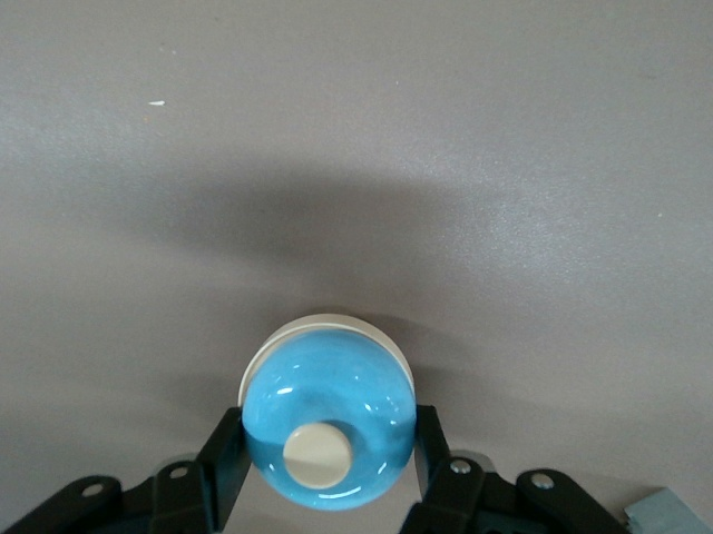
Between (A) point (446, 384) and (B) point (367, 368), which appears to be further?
(A) point (446, 384)

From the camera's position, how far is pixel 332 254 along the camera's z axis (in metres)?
0.175

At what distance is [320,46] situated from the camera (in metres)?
0.165

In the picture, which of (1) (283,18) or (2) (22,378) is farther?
(2) (22,378)

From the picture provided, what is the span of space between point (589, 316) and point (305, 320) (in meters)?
0.111

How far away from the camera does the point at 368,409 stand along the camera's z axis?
4.97 inches

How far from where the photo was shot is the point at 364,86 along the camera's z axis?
16.6cm

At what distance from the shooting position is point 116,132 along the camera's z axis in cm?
17.6

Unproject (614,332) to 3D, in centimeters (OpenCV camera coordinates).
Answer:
(10.1, 2.5, 16.8)

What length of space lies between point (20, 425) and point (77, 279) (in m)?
0.076

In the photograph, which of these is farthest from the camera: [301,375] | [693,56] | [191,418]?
[191,418]

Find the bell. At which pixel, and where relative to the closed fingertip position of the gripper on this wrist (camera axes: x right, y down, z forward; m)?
(325, 428), offset (0.001, -0.015, -0.043)

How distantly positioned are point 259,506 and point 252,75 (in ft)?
0.605

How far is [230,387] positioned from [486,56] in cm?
16.9

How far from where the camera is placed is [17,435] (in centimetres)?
19.7

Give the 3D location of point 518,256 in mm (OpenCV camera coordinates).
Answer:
(62, -5, 168)

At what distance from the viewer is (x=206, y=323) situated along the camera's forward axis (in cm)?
18.3

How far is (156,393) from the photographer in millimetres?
189
